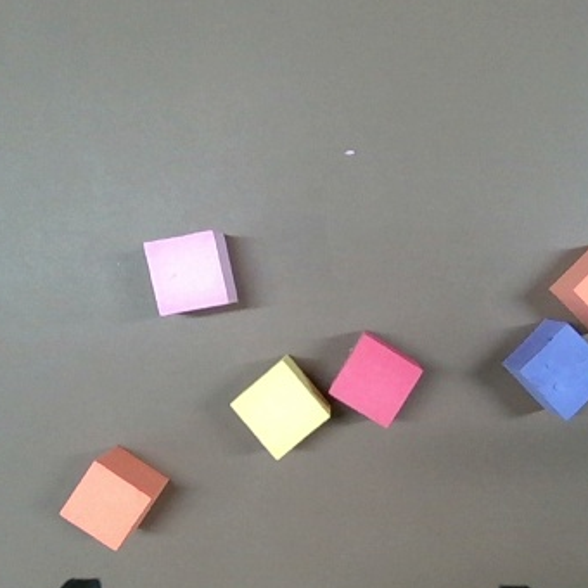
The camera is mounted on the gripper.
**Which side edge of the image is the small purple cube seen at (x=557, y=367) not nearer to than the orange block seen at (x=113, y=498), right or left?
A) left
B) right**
A)

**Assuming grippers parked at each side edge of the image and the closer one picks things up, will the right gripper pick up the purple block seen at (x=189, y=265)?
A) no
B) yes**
A)

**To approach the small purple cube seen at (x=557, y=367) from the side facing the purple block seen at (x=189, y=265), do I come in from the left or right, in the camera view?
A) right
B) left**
B)

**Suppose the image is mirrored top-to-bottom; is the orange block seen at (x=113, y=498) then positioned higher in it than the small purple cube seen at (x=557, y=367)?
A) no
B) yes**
B)

